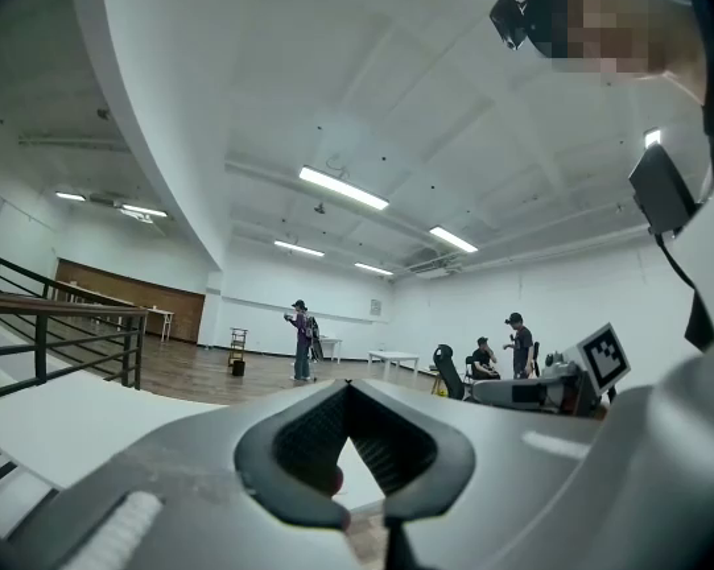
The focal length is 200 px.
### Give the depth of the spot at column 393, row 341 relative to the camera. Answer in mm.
Around 6631 millimeters.

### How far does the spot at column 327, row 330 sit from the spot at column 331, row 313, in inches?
Best guess: 21.8 inches.

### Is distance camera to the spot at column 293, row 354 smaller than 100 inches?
no

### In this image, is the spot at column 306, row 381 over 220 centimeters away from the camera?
yes

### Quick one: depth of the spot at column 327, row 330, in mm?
It's roughly 6112 millimeters from the lens.

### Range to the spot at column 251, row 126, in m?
That's 2.106 meters.

